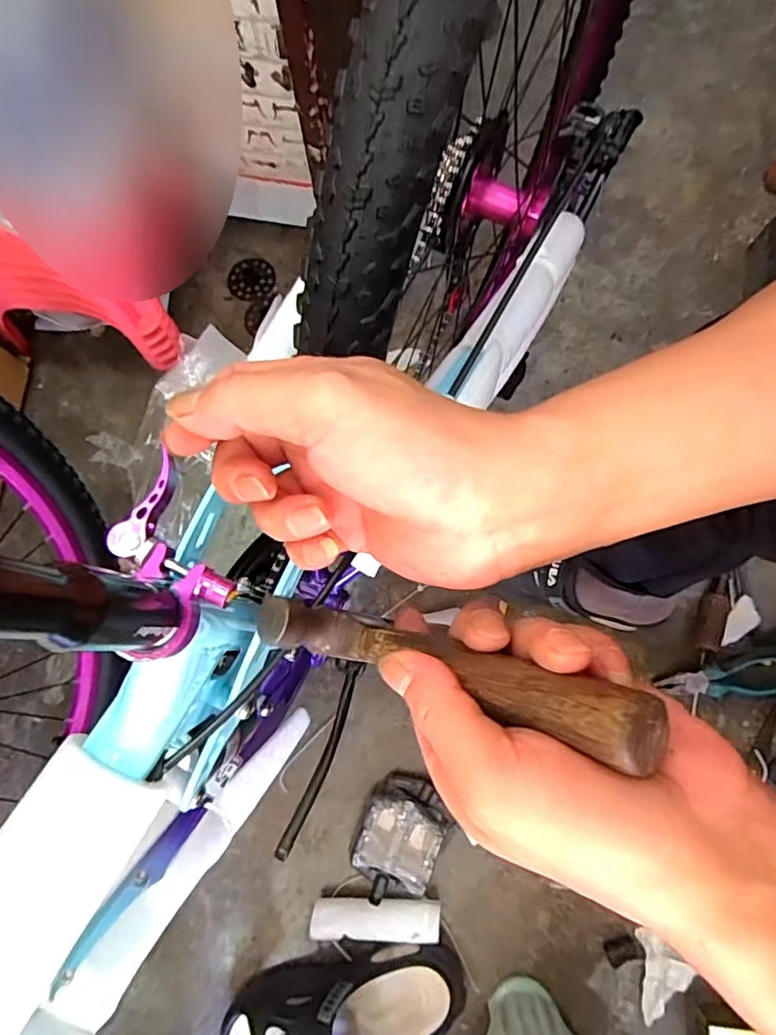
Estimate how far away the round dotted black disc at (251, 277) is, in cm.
88.7
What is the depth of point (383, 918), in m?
0.637
